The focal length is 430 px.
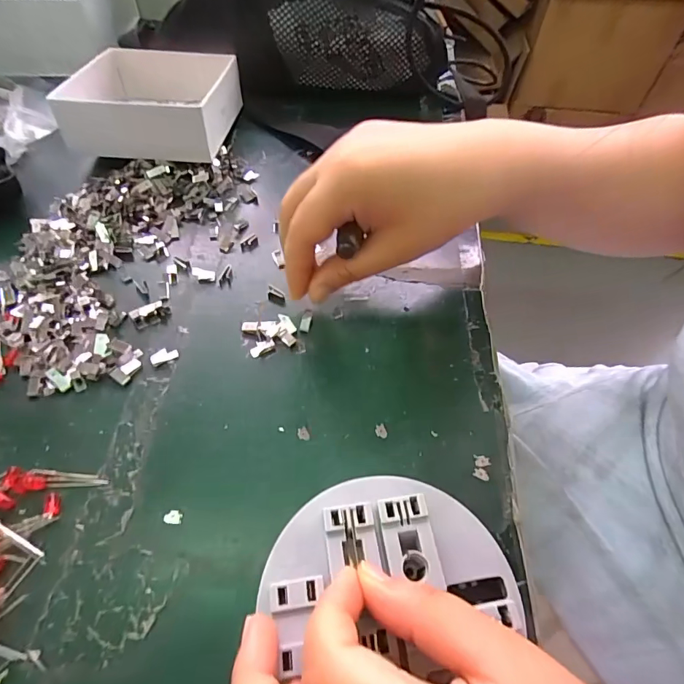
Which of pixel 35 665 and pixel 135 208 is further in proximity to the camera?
pixel 135 208

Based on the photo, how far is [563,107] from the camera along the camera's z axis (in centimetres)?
139.8

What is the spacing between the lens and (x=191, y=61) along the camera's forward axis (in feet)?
1.237

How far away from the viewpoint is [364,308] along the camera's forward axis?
276 millimetres

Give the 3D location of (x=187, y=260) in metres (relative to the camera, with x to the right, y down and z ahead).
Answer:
(-0.103, -0.054, 0.287)

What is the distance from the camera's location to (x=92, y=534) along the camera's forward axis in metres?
0.192

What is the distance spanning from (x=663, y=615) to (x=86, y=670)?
26.9cm

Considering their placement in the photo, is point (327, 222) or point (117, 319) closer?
point (327, 222)

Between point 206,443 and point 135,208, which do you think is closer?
point 206,443

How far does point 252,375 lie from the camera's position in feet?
0.799

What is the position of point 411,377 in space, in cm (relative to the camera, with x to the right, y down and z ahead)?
(4.0, 2.0, 24.8)

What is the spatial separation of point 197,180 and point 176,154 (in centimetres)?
2.3

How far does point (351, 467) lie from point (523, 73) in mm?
1485

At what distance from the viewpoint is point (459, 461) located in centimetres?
22.0

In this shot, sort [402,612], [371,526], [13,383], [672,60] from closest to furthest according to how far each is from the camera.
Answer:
[402,612], [371,526], [13,383], [672,60]

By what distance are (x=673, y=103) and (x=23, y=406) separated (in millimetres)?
1730

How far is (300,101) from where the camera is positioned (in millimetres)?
416

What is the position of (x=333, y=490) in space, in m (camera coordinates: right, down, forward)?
(-0.004, 0.068, 0.197)

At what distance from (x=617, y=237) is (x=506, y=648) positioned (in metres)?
0.268

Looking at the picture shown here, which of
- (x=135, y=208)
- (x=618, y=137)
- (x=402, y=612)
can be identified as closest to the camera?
(x=402, y=612)

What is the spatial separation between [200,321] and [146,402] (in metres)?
0.057

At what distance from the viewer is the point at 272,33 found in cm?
38.2

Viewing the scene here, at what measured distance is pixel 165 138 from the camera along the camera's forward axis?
32.0 cm
